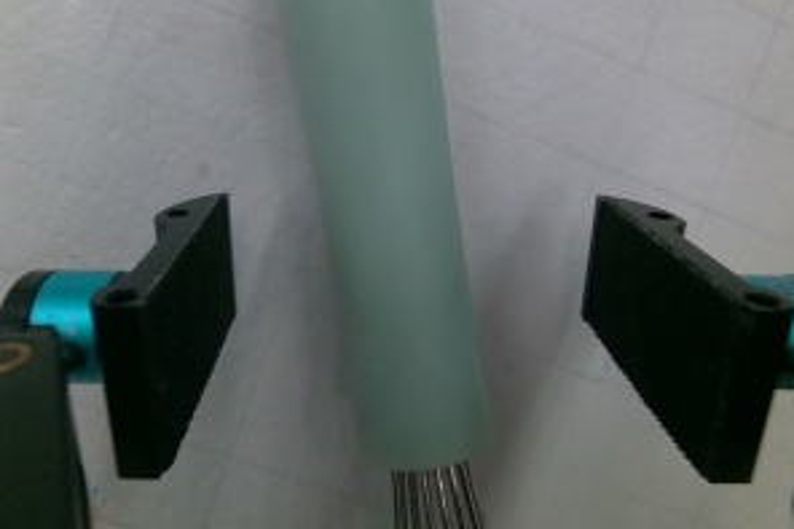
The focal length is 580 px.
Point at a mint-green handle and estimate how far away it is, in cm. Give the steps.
Position in the image: (355, 4)
Opposite edges: (317, 181), (448, 163)
Size in pixels = √((448 - 317)² + (181 - 163)²) = 132 px
Real size ≈ 2.1 cm
Distance = focal length × real size / size in pixels = 580 × 2.1 / 132 = 9.2 cm
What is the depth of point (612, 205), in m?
0.087
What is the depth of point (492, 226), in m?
0.115
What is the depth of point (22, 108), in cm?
10.7
